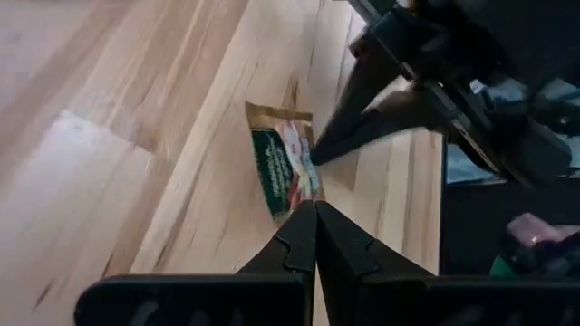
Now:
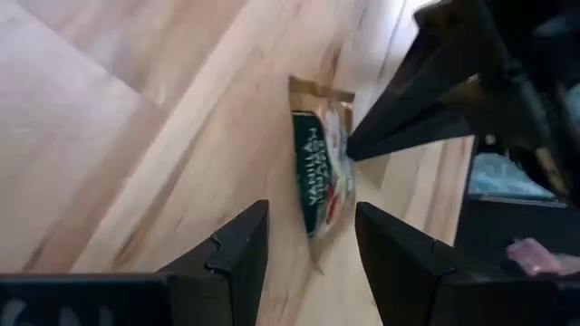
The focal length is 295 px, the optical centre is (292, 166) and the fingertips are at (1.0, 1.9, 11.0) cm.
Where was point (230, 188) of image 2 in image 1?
[227, 204]
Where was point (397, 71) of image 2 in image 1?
[343, 92]
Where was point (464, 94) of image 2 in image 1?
[393, 100]
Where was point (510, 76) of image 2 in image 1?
[420, 82]
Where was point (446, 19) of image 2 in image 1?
[361, 48]
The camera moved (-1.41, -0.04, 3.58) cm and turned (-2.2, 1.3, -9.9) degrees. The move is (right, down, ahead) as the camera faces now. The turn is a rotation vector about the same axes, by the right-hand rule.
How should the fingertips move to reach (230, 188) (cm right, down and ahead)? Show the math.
Same point in image 1: (227, 204)
Lens distortion: small
With the camera's turn undone = (227, 204) rotated by (2.2, -1.3, 9.9) degrees = (216, 180)
Shift in x = 216 - 230 = -14 px
Pixels from centre = 216 - 292 = -76 px
Depth = (focal length × move right - pixels from centre × move ahead) / shift = (295 × (-1.41) - (-76) × 3.58) / (-14) = (-415.95 - (-272.08)) / (-14) = -143.87 / (-14) = 10.3 cm
Right of the camera = (x - centre x) × depth / focal length = (230 - 292) × 10.3 / 295 = -2.2 cm
Down from the camera = (y - centre y) × depth / focal length = (188 - 166) × 10.3 / 295 = 0.8 cm
Offset = (right, down, depth) - fingertips = (-2.2, 0.8, 10.3) - (1.0, 1.9, 11.0) = (-3.2, -1.1, -0.7) cm
Between the fingers? maybe
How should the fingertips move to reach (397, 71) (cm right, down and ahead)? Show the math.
Same point in image 1: (343, 92)
Lens distortion: small
With the camera's turn undone = (343, 92) rotated by (2.2, -1.3, 9.9) degrees = (350, 90)
Shift in x = 350 - 397 = -47 px
Pixels from centre = 350 - 292 = 58 px
Depth = (focal length × move right - pixels from centre × move ahead) / shift = (295 × (-1.41) - 58 × 3.58) / (-47) = (-415.95 - 207.64) / (-47) = -623.59 / (-47) = 13.3 cm
Right of the camera = (x - centre x) × depth / focal length = (397 - 292) × 13.3 / 295 = 4.7 cm
Down from the camera = (y - centre y) × depth / focal length = (71 - 166) × 13.3 / 295 = -4.3 cm
Offset = (right, down, depth) - fingertips = (4.7, -4.3, 13.3) - (1.0, 1.9, 11.0) = (3.7, -6.2, 2.3) cm
Between the fingers? no
